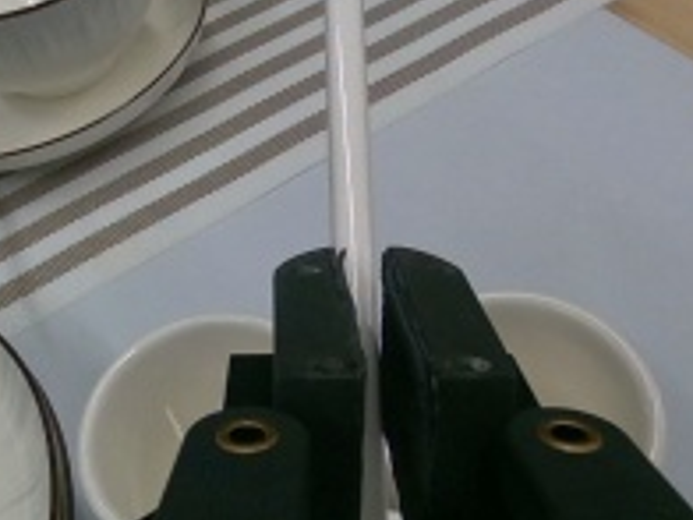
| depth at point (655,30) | 38 centimetres |
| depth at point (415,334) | 8 centimetres |
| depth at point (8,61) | 29 centimetres |
